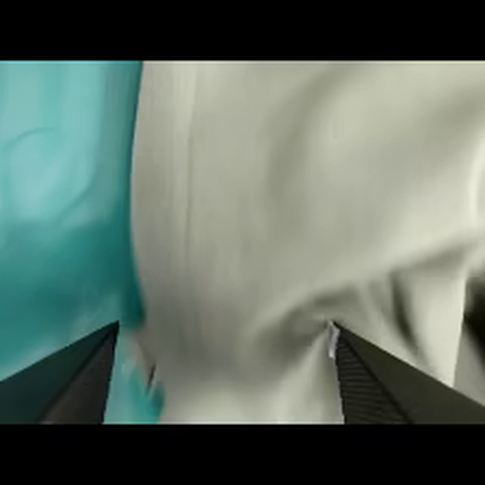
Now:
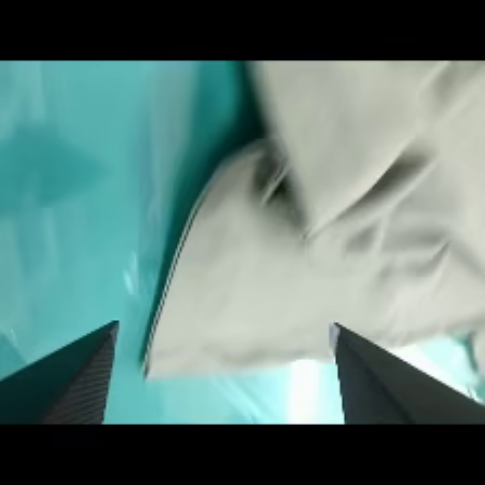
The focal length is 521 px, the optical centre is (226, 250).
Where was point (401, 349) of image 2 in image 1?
out of view
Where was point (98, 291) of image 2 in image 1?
out of view
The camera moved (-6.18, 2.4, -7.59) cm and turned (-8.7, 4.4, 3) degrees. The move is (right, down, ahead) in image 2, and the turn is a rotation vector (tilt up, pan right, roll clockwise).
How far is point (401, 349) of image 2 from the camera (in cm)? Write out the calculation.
Match in image 1: out of view, so can't triangulate
Depth ≈ 39.8 cm
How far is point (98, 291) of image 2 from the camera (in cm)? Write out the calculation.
Match in image 1: out of view, so can't triangulate
Depth ≈ 24.9 cm
